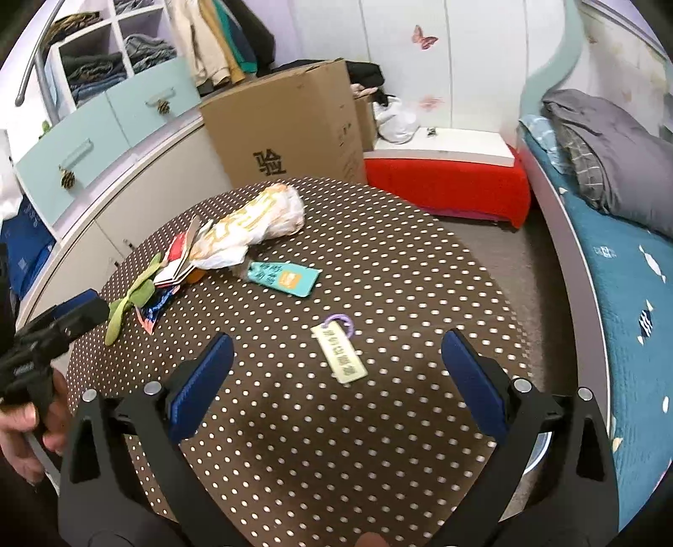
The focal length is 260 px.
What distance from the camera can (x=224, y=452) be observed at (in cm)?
13.6

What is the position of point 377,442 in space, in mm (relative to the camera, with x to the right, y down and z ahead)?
(24, 114, 131)

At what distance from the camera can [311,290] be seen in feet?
0.74

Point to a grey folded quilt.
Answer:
[609,155]

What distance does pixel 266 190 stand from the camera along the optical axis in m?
0.26

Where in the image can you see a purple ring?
(349, 323)

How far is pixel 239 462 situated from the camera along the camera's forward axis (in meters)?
0.13

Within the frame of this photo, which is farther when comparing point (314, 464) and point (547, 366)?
point (547, 366)

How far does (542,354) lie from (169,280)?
1.09m

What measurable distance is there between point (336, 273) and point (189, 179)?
788 millimetres

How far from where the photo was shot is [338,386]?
16.3 cm

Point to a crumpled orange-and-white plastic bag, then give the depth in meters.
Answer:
(256,219), 0.245 meters

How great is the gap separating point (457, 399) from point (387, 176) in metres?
1.08

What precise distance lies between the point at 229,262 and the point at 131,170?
68.5 centimetres

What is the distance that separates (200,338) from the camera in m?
0.21

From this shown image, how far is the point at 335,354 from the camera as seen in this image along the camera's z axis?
176 mm

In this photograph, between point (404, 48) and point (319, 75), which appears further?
point (404, 48)

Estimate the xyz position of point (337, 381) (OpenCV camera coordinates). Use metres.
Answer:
(0.000, 0.084, 0.165)

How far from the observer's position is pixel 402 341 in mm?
176

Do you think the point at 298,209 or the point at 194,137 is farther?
the point at 194,137
